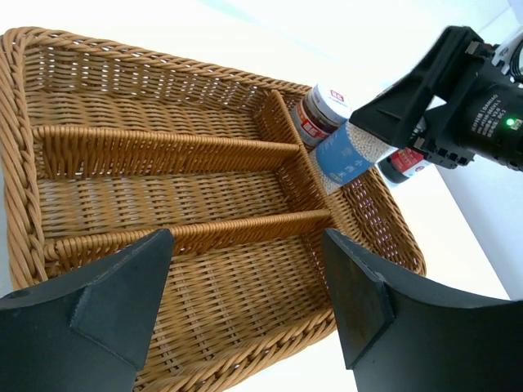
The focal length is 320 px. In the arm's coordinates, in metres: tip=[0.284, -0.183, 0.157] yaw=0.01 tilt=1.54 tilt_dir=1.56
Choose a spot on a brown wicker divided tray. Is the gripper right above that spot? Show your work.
Brown wicker divided tray: at (127, 140)
Spot straight below the gripper: (155, 313)
Gap right in the picture ~ -0.059 m
Gap up in the picture ~ 0.109 m
Picture right, in the arm's axes = (cos(yaw), sin(yaw)) = (cos(0.01), sin(0.01)) = (1.000, 0.010)
Picture up, in the arm's axes = (-sin(yaw), cos(yaw)) = (-0.010, 1.000)
Move = gap right * picture right + gap up * picture up = -0.059 * (1.000, 0.010) + 0.109 * (-0.010, 1.000) = (-0.060, 0.108) m
Target = tip + move = (0.284, -0.183) + (-0.060, 0.108) = (0.224, -0.075) m
Distance to move = sqrt((-0.060)**2 + 0.108**2) = 0.124 m
Lined up (within 0.02 m)? 0.124 >= 0.02, so no
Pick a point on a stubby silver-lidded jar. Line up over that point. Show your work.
Stubby silver-lidded jar: at (322, 110)
Spot straight below the gripper: (155, 313)
Gap right in the picture ~ 0.123 m
Gap up in the picture ~ 0.227 m
Picture right, in the arm's axes = (cos(yaw), sin(yaw)) = (cos(0.01), sin(0.01)) = (1.000, 0.010)
Picture up, in the arm's axes = (-sin(yaw), cos(yaw)) = (-0.010, 1.000)
Move = gap right * picture right + gap up * picture up = 0.123 * (1.000, 0.010) + 0.227 * (-0.010, 1.000) = (0.121, 0.228) m
Target = tip + move = (0.284, -0.183) + (0.121, 0.228) = (0.405, 0.045) m
Distance to move = sqrt(0.121**2 + 0.228**2) = 0.258 m
Lined up to begin with (within 0.02 m)? 0.258 >= 0.02, so no
